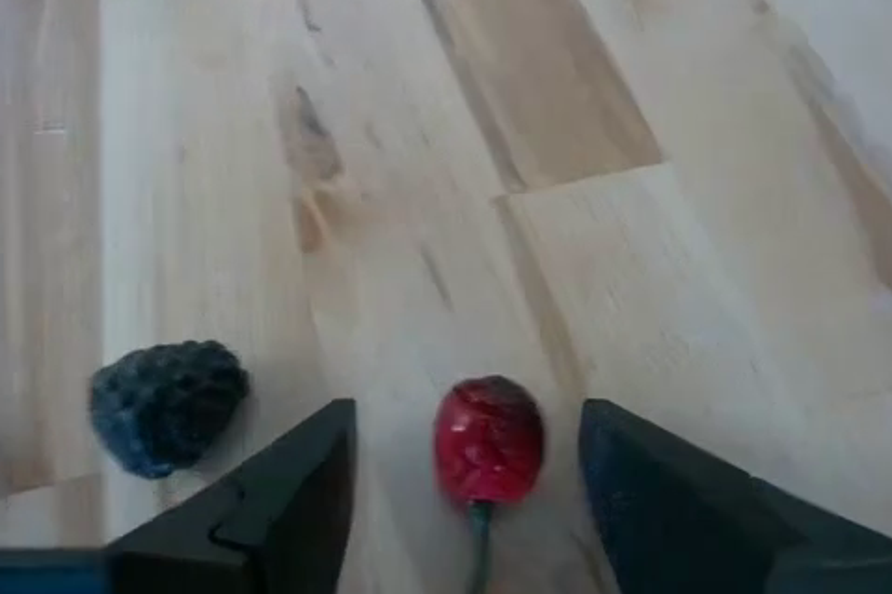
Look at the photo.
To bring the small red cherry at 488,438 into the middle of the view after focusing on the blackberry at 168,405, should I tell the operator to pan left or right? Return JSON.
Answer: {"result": "right"}
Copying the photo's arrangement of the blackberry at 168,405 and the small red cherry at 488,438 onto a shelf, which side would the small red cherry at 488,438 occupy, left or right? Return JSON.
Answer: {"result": "right"}
